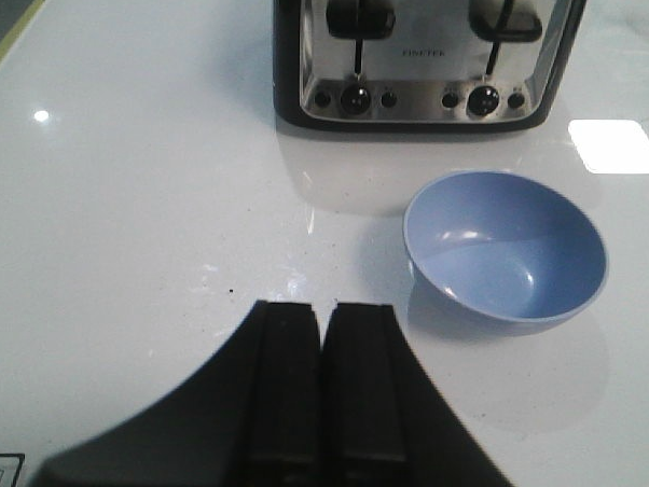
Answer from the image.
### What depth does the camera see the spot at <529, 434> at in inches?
~13.0 inches

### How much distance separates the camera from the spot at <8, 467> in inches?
~12.3 inches

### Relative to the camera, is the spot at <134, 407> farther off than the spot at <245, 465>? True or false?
true

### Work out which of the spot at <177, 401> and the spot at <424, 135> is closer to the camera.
the spot at <177, 401>

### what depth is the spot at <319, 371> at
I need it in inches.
~3.7 inches

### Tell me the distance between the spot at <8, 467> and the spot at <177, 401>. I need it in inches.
~11.9 inches

